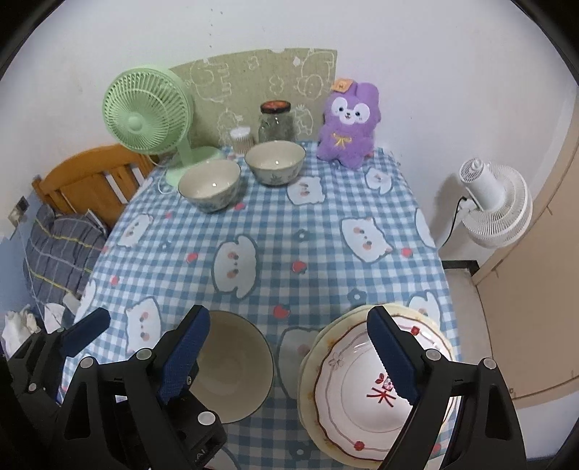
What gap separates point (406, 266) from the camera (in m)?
0.34

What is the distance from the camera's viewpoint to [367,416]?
191mm

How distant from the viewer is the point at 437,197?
69.7cm

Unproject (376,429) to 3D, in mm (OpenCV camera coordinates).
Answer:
(103, 210, 179)

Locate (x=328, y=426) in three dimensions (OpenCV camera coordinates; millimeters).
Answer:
(41, 182, 172)

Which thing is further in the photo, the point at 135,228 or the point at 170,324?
the point at 135,228

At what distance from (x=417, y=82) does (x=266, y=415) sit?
763 millimetres

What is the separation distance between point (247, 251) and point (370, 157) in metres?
0.41

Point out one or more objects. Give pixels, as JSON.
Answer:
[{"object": "white fan", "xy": [496, 205]}]

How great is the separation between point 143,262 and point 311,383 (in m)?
0.36

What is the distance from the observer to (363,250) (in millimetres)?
361

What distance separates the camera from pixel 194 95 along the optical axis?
1.503ft

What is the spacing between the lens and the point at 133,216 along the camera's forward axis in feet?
1.46

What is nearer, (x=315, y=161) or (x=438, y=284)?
(x=438, y=284)

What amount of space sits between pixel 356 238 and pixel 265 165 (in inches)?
9.96

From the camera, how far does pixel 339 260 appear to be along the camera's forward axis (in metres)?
0.35

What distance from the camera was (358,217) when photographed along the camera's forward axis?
0.41 metres

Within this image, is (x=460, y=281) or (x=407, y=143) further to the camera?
(x=460, y=281)
